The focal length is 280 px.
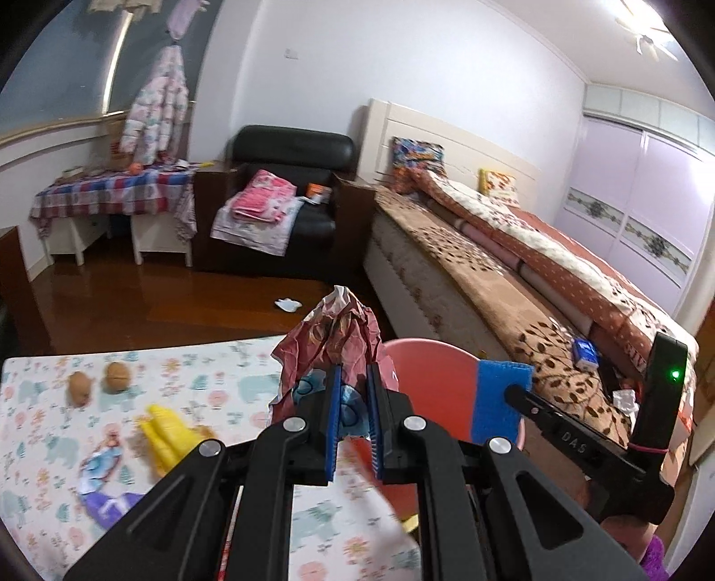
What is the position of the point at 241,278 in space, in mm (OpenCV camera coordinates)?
(-597, -131, 1354)

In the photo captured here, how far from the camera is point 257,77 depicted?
1.325m

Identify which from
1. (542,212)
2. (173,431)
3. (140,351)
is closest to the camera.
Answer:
(173,431)

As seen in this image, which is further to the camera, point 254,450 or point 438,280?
point 438,280

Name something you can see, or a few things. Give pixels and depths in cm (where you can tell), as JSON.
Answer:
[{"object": "yellow wrapper", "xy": [165, 429], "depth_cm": 18.7}, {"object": "black armchair", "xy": [317, 226], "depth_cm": 130.4}, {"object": "floral cloth", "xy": [201, 393], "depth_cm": 26.7}, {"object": "purple-blue wrapper", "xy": [108, 508]}, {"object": "pink bin", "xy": [428, 380], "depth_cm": 40.5}, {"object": "crumpled red patterned wrapper", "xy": [333, 339], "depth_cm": 13.2}]

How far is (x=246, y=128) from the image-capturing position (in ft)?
4.753

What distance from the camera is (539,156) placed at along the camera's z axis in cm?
194.8

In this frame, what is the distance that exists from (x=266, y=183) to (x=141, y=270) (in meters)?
0.877

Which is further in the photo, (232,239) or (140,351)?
(232,239)

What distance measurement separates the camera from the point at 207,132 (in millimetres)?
1393

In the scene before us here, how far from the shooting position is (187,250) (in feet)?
4.213

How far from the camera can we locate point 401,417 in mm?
82

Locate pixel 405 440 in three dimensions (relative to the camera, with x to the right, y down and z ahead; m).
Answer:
(0.015, 0.040, 0.073)

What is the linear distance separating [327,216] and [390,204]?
0.325m

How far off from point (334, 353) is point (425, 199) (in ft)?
4.947

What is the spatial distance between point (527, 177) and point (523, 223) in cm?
171.5

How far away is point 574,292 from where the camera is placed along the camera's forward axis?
0.549 metres

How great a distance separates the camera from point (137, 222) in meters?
1.114
